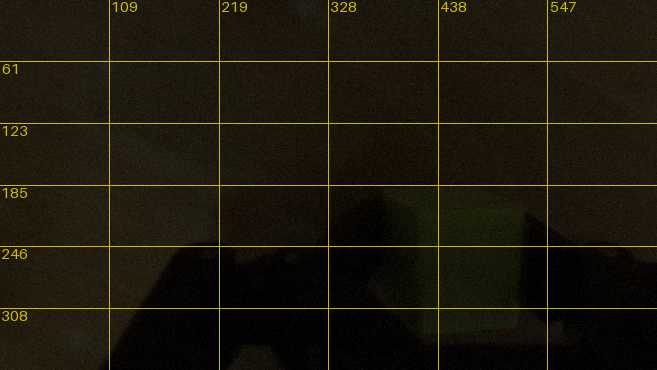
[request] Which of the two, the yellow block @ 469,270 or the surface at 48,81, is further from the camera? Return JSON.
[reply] {"estimate": "surface at 48,81"}
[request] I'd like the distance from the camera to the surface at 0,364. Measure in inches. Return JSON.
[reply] {"estimate_in": 6.8}
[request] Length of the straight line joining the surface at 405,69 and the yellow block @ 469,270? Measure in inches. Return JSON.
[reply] {"estimate_in": 2.5}
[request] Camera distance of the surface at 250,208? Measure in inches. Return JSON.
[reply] {"estimate_in": 6.5}
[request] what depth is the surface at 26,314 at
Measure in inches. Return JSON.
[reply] {"estimate_in": 6.7}
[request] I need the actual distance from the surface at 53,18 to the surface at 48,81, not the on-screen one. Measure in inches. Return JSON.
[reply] {"estimate_in": 0.7}
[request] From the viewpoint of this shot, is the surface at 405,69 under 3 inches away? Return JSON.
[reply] {"estimate": false}
